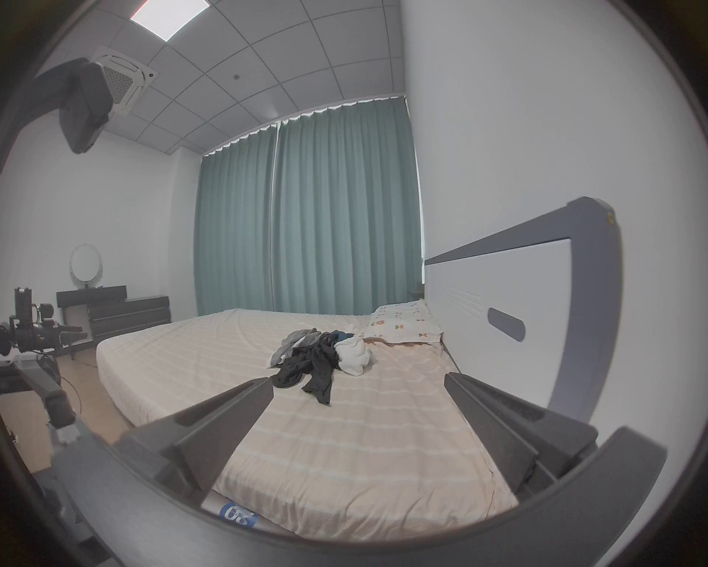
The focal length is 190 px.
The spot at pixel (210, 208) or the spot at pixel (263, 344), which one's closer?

The spot at pixel (263, 344).

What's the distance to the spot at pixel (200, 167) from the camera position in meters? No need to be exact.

About 2.4 m.

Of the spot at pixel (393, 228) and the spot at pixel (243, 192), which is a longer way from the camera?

The spot at pixel (243, 192).

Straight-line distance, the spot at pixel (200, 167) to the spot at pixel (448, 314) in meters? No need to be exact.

About 4.1 m.

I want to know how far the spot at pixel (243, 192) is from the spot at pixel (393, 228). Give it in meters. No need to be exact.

About 2.1 m.

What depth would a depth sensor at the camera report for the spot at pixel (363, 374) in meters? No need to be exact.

About 0.7 m.

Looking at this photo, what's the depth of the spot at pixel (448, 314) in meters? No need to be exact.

About 0.8 m.

